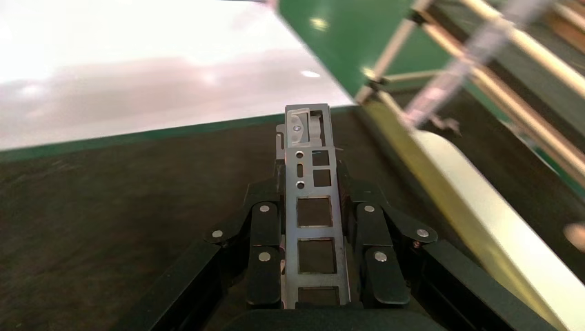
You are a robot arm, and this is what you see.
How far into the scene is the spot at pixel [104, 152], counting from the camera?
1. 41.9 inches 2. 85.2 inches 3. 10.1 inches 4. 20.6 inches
3
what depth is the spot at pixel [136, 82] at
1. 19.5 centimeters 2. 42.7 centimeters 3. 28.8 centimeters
2
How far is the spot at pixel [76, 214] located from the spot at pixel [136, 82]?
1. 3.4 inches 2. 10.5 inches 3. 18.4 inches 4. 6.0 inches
2
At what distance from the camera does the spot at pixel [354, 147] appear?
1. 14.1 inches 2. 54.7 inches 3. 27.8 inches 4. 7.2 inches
1
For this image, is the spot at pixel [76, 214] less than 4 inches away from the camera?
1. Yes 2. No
2
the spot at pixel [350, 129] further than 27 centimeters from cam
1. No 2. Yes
2
